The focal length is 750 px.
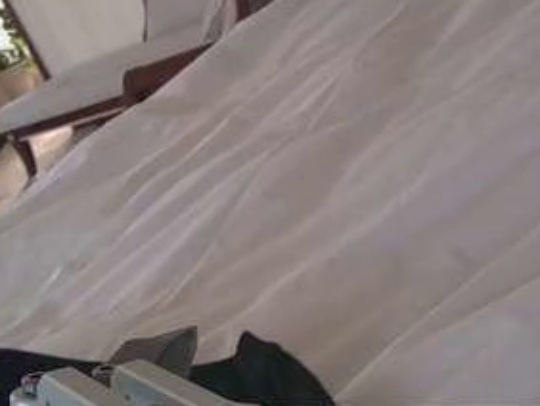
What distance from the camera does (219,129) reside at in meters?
0.923

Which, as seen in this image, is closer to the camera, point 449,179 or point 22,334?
point 449,179

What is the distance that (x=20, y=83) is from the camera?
5689 millimetres

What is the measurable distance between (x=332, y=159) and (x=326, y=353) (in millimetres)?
277

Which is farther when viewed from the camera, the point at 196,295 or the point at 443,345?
the point at 196,295

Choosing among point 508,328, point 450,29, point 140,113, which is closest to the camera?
point 508,328

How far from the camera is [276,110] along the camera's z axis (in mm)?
886

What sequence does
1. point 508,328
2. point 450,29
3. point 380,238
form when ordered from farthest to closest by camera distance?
point 450,29 > point 380,238 > point 508,328

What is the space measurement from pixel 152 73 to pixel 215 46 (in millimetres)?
539

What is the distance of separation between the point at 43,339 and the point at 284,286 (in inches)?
8.34

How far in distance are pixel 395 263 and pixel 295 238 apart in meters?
0.112

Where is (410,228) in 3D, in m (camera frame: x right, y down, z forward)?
(0.098, 0.018, 0.515)

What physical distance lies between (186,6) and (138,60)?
0.456 meters

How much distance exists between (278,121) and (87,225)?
0.774 ft

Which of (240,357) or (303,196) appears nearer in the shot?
(240,357)

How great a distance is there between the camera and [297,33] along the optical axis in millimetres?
1301

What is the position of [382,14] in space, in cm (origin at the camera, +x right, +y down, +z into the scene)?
(16.5, -27.7, 108.0)

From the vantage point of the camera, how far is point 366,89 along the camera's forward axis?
2.678ft

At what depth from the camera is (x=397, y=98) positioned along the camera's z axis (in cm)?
76.1

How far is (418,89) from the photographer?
0.757 metres

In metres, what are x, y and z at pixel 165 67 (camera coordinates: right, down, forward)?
(-0.260, -0.342, 1.915)

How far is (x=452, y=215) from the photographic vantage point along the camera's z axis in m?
0.508

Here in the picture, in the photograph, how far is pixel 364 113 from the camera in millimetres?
754
